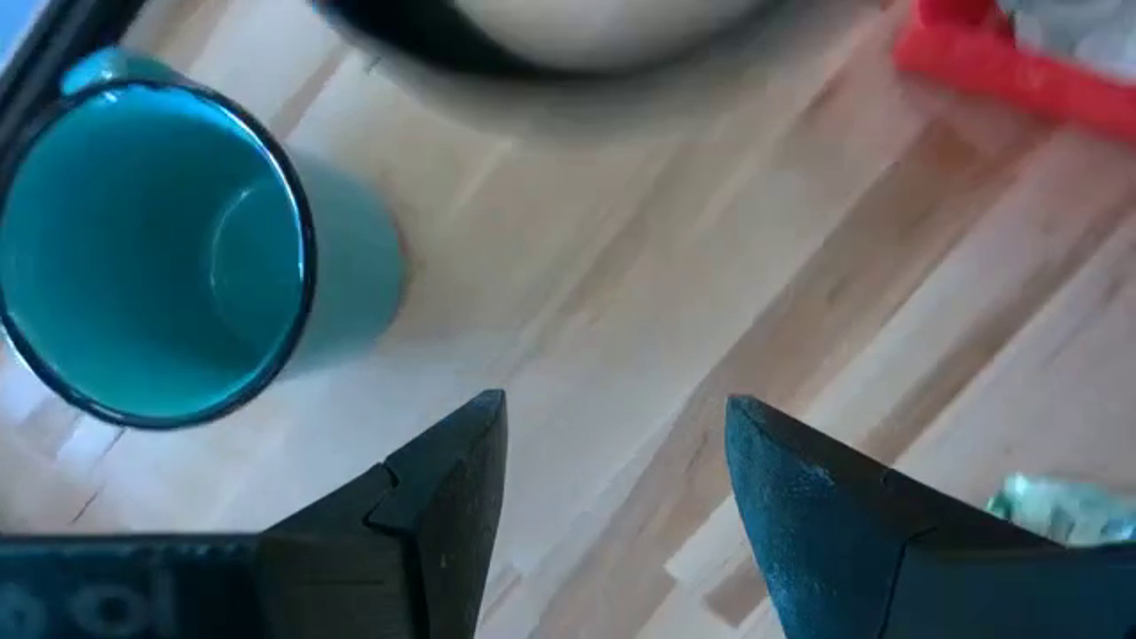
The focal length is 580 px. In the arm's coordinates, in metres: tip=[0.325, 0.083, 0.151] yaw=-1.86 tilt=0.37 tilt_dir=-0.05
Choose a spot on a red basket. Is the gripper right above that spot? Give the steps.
Red basket: pixel (955, 47)
Where the gripper would land: (627, 369)
Error right in the image ≈ 0.115 m
Error up in the image ≈ 0.117 m
Image right, in the arm's axes = (cos(yaw), sin(yaw)) = (cos(-1.86), sin(-1.86)) = (-0.285, -0.958)
Image up, in the arm's axes = (-sin(yaw), cos(yaw)) = (0.958, -0.285)
Move = error right × image right + error up × image up = 0.115 × (-0.285, -0.958) + 0.117 × (0.958, -0.285) = (0.079, -0.144) m
Target = tip + move = (0.325, 0.083) + (0.079, -0.144) = (0.404, -0.061) m
Distance to move = √(0.079² + (-0.144)²) = 0.164 m
Lined up (within 0.02 m)? 0.164 ≥ 0.02, so no
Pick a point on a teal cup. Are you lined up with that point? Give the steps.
Teal cup: pixel (203, 258)
Where the gripper would land: (627, 369)
Error right in the image ≈ -0.192 m
Error up in the image ≈ 0.051 m
Image right, in the arm's axes = (cos(yaw), sin(yaw)) = (cos(-1.86), sin(-1.86)) = (-0.285, -0.958)
Image up, in the arm's axes = (-sin(yaw), cos(yaw)) = (0.958, -0.285)
Move = error right × image right + error up × image up = -0.192 × (-0.285, -0.958) + 0.051 × (0.958, -0.285) = (0.104, 0.169) m
Target = tip + move = (0.325, 0.083) + (0.104, 0.169) = (0.429, 0.252) m
Distance to move = √(0.104² + 0.169²) = 0.198 m
Lined up (within 0.02 m)? 0.198 ≥ 0.02, so no
